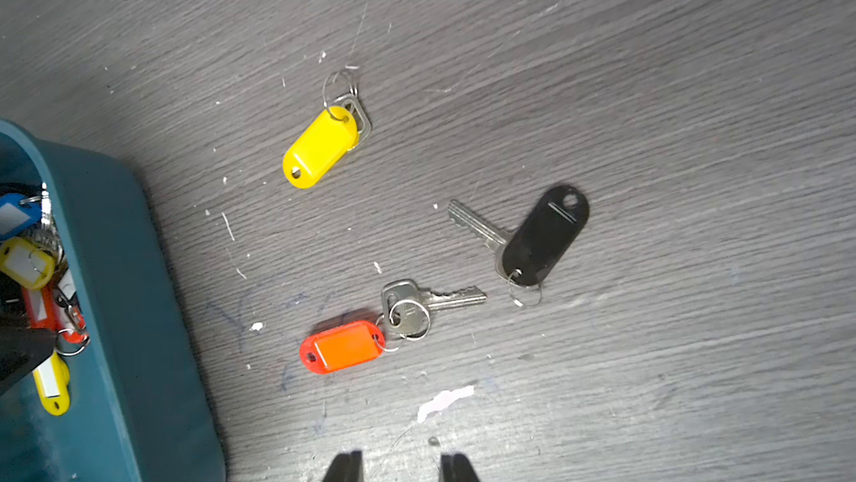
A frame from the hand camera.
Taking error as where the robot ended minus where it should be, in image x increasing rightward: if it should be at the yellow-tag key at <338, 129> but ended at the black-fob key at <544, 235>, is the error positive or negative?
positive
Wiping the photo from its right edge toward its left edge, which gets reached sooner, the yellow-tag key at <338, 129> or the black-fob key at <544, 235>?
the black-fob key
